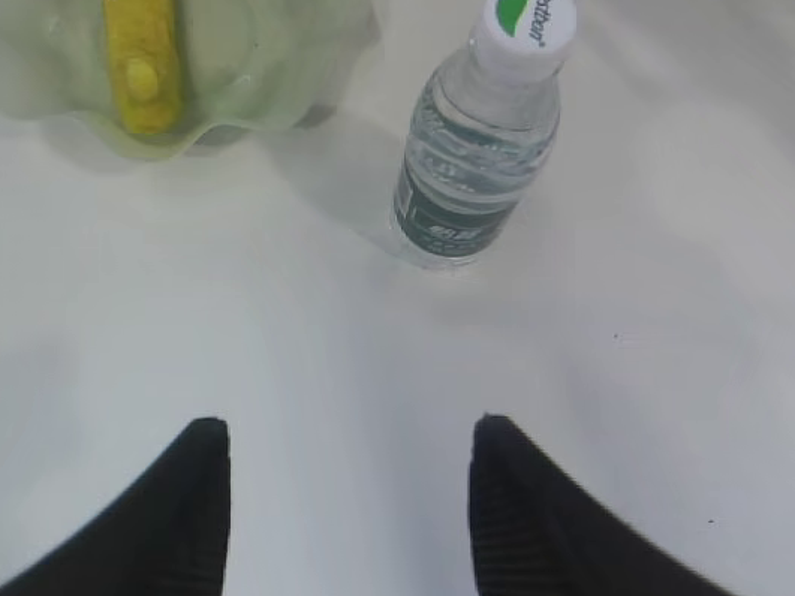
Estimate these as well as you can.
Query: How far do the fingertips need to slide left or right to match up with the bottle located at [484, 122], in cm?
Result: 5.1 cm to the right
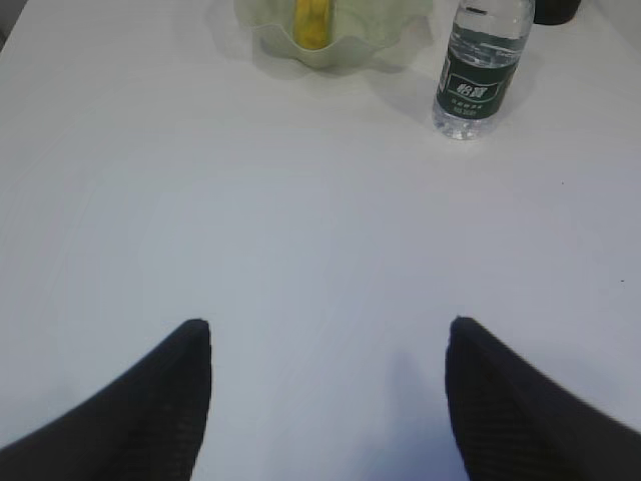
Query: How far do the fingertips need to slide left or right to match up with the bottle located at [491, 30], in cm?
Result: 12.5 cm to the right
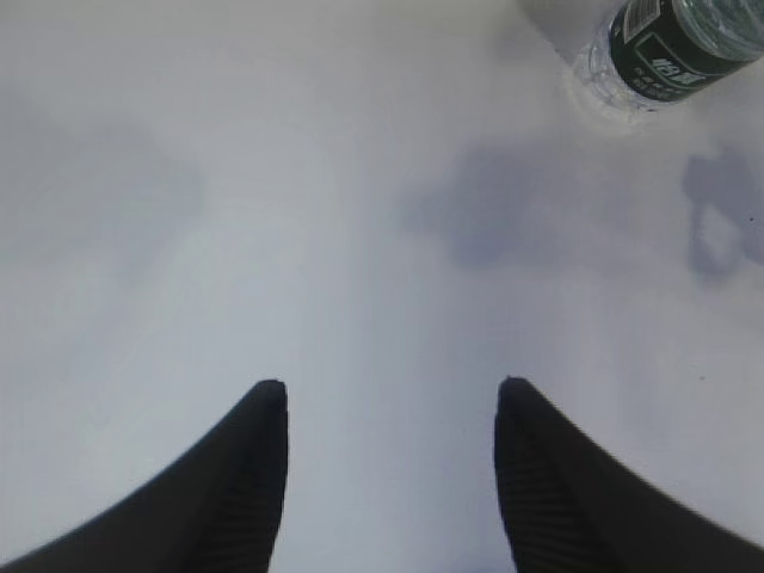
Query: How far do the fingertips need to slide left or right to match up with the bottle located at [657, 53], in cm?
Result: 12.1 cm to the right
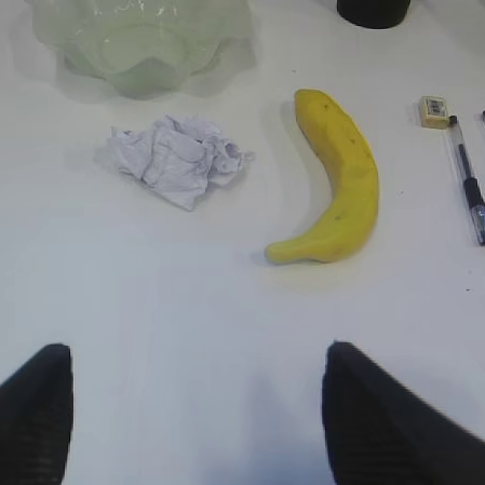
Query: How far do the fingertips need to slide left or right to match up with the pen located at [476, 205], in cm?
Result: 23.2 cm to the right
